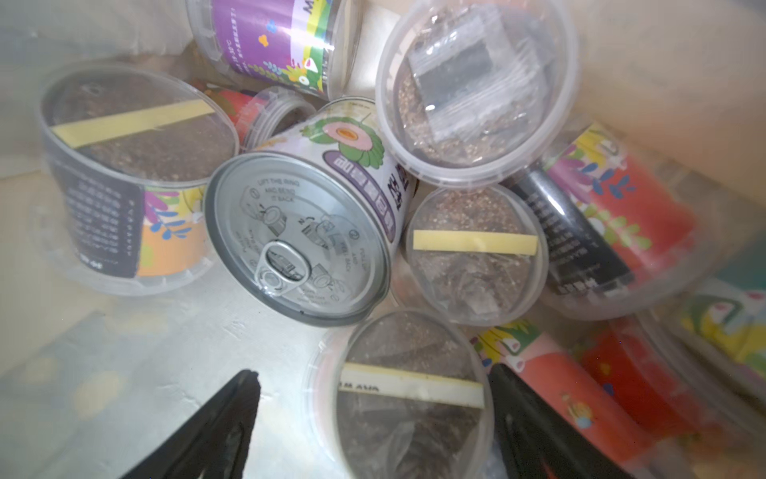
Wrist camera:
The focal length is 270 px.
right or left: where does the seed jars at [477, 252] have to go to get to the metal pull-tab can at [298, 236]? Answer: left
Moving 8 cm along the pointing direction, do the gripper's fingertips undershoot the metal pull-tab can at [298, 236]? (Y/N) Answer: N
